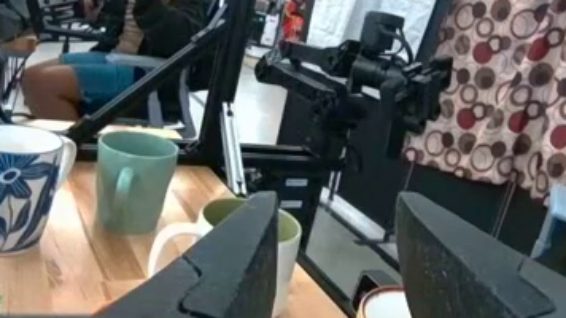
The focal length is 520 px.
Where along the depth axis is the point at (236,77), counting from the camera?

Maybe 32.9 in.

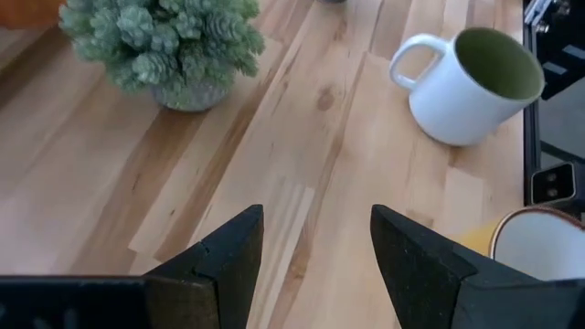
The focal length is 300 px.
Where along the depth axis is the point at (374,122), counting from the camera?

Maybe 13.4 in.

